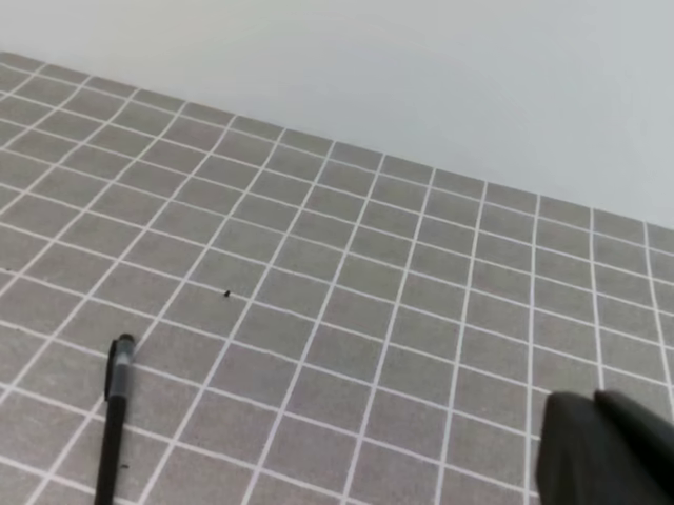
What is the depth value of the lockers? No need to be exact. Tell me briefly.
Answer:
I don't see the lockers anywhere in the frame.
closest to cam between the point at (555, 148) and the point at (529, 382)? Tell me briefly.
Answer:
The point at (529, 382) is nearer.
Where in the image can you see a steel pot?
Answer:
I don't see the steel pot anywhere in the frame.
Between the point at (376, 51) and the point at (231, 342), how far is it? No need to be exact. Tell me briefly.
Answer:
roughly 33 cm
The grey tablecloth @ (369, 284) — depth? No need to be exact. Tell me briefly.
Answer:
I'd estimate 56 cm.
